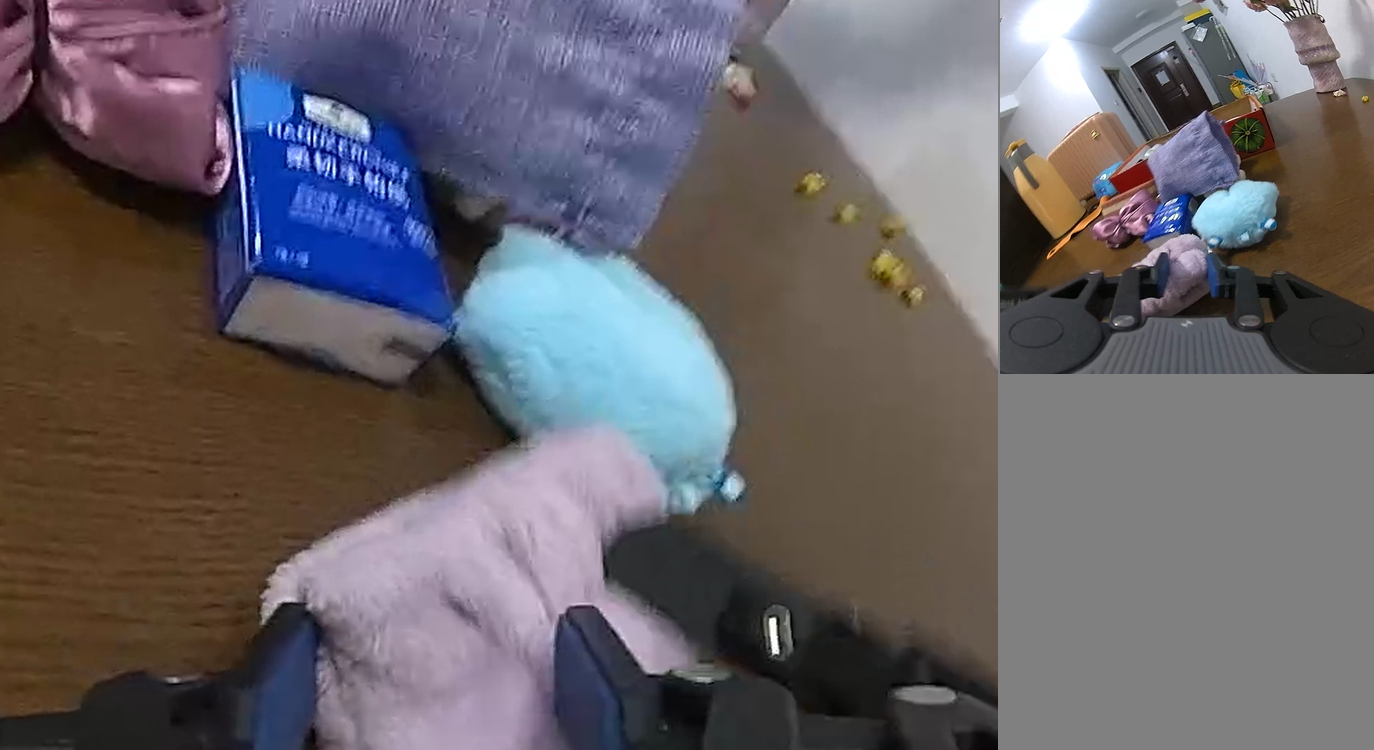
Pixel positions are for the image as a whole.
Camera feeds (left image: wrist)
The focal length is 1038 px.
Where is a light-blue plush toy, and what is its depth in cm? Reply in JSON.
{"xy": [594, 352], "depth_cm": 25.8}
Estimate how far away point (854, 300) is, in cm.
55.1
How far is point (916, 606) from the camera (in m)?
0.36
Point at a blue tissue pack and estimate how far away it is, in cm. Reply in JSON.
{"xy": [324, 226], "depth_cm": 22.9}
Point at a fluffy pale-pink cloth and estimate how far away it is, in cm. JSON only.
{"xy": [449, 630], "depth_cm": 15.3}
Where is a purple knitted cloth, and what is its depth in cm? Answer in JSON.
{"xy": [491, 18], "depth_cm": 26.0}
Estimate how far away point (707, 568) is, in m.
0.16
